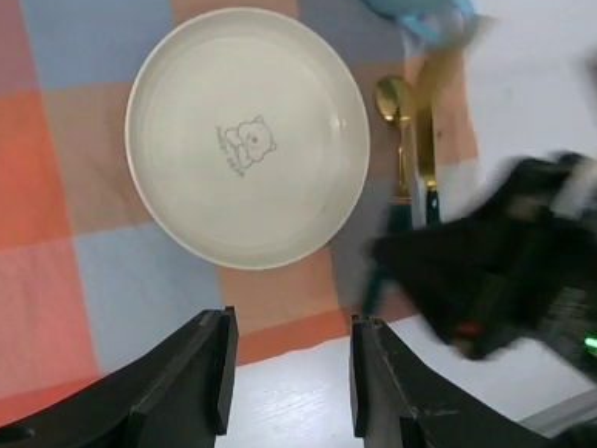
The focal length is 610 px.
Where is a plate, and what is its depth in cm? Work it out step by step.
Location: (246, 122)
Opposite edges: (247, 10), (247, 268)
Size in pixels = 268 - 10 = 258 px
Real size ≈ 20.2 cm
Distance = focal length · real size / size in pixels = 610 · 20.2 / 258 = 47.8 cm
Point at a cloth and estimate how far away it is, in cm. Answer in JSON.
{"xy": [13, 3], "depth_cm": 40.7}
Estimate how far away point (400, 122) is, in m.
0.542
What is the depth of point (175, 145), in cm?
46.1
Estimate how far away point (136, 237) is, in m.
0.456
